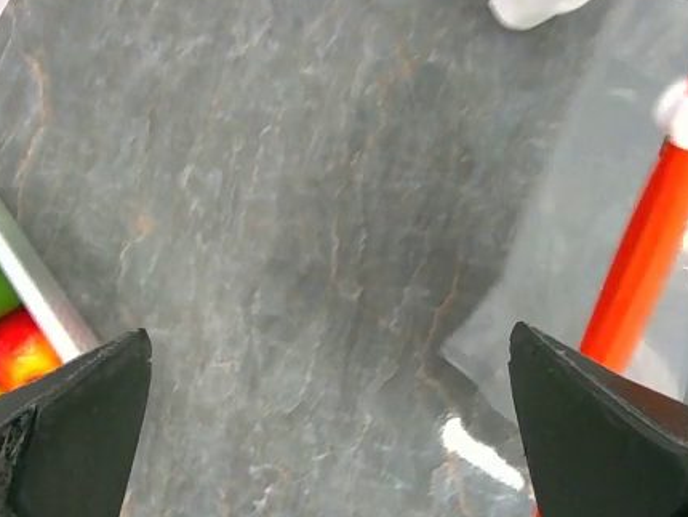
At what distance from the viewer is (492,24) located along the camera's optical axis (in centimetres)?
48.0

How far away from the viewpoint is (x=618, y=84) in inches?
17.66

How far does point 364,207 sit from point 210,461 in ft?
0.767

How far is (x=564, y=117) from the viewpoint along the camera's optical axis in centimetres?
45.6

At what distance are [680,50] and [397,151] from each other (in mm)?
210

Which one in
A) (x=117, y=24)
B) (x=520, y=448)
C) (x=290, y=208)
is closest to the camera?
(x=520, y=448)

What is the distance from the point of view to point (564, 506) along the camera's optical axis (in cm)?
11.4

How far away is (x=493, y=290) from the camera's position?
451 mm

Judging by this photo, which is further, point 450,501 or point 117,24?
point 117,24

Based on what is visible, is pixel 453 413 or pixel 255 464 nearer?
pixel 453 413

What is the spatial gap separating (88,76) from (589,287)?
47.0 cm

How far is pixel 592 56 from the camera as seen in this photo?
0.456 meters

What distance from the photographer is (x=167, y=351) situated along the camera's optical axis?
20.24 inches

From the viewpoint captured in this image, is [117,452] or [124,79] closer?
[117,452]

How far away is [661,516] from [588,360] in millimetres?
42

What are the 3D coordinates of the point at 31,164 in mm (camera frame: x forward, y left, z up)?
(580, 293, 88)

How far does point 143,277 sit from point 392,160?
232mm

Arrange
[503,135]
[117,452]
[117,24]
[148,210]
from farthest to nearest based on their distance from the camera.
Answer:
[117,24]
[148,210]
[503,135]
[117,452]

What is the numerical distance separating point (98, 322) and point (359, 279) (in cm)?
23.4

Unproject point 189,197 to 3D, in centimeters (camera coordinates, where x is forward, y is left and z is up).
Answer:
(52.9, 13.1, 5.1)

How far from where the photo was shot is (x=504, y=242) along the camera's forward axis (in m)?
0.454

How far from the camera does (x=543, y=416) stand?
12.5 centimetres

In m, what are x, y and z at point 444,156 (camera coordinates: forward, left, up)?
(0.475, -0.075, 0.077)
